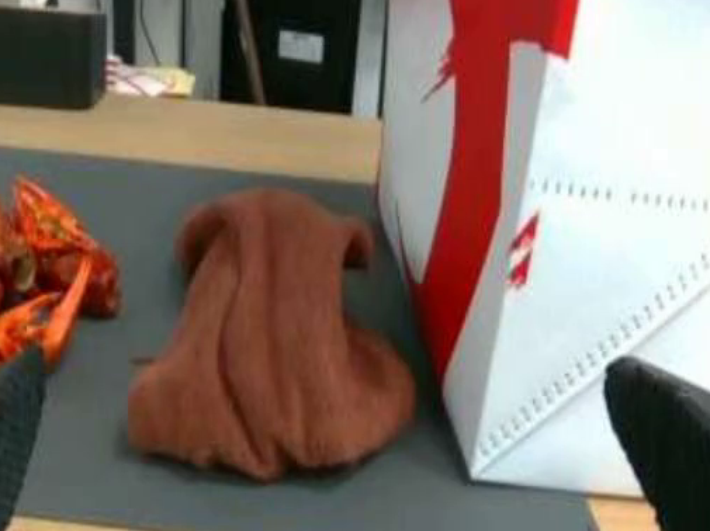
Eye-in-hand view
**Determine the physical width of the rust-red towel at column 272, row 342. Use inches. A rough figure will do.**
4 in

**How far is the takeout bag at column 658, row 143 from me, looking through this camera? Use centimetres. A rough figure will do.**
25 cm

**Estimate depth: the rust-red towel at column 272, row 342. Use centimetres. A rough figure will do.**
29 cm

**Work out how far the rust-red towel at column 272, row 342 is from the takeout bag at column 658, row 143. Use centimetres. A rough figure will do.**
16 cm

